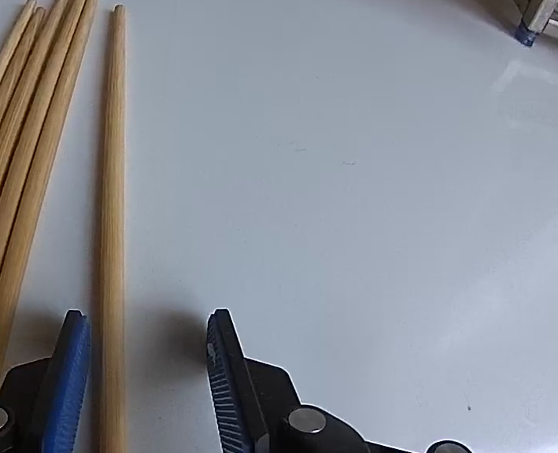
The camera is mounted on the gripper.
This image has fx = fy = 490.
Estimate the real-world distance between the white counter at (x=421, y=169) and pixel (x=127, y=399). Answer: 12.3cm
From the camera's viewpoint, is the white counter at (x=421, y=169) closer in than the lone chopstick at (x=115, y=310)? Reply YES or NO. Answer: NO
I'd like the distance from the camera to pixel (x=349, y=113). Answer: 17.5cm
